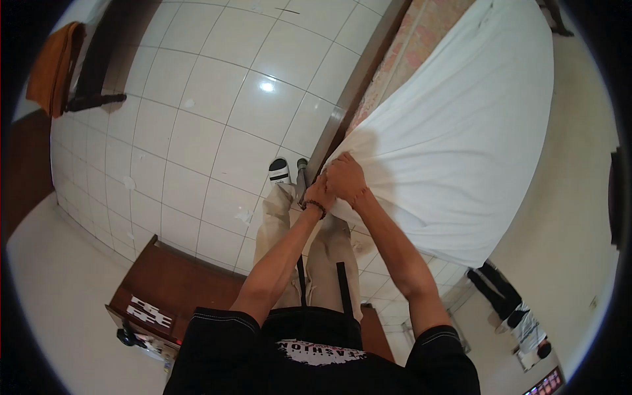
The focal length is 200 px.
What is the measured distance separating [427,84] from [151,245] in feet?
5.736

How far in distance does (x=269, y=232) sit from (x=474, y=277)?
8.311 ft

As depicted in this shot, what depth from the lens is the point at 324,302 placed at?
19.38 inches

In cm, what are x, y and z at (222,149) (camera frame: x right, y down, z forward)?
(-46.8, -25.5, 93.3)

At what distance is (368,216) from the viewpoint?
0.394 metres

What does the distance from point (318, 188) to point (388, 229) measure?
0.220 metres

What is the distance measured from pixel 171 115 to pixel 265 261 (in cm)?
97.3

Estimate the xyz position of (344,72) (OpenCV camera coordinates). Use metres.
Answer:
(0.130, -0.558, 0.761)

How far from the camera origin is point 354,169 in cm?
44.0

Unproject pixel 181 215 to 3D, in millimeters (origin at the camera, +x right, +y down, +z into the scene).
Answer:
(-839, 102, 1084)

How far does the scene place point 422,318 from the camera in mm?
253

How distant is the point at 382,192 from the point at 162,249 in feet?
4.824

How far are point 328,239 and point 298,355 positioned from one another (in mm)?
513

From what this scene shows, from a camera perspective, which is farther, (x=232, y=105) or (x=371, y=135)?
(x=232, y=105)

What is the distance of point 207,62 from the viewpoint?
73.4cm

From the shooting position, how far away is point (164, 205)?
1.038m

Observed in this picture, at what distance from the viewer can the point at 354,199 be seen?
41.2 centimetres

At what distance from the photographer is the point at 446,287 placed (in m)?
1.770

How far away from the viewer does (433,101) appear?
42.8 cm
